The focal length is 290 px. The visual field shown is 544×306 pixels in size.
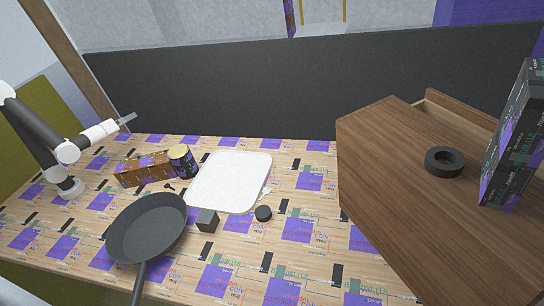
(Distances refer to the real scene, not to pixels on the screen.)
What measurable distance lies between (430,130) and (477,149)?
8.3 cm

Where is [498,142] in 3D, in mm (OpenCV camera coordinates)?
(300, -14, 384)

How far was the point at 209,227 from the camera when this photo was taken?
2.640 feet

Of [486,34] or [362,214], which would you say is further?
[486,34]

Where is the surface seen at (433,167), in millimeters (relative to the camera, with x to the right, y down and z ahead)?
(256, 23, 461)

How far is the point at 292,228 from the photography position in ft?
2.579

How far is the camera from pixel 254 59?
3.755ft

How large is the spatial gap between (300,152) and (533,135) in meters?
0.712

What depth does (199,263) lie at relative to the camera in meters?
0.759

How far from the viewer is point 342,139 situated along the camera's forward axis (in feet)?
2.048

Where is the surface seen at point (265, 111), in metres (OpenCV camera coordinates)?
(-0.029, -0.188, 1.310)

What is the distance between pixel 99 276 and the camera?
2.574ft

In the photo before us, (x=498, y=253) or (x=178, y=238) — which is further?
(x=178, y=238)

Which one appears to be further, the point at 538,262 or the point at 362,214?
the point at 362,214

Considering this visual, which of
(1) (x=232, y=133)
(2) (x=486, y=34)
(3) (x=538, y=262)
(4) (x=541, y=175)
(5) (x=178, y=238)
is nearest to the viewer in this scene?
(3) (x=538, y=262)

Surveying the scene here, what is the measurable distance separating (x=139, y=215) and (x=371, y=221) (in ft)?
2.276

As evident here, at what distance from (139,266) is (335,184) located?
57.6 cm

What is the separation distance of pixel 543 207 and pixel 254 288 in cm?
55.9

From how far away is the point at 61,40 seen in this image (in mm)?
1965

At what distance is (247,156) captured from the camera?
1.034 m

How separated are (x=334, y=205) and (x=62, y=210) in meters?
0.923

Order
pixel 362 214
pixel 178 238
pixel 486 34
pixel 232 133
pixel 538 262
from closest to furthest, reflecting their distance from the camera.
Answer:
pixel 538 262
pixel 362 214
pixel 178 238
pixel 486 34
pixel 232 133

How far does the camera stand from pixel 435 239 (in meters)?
0.466
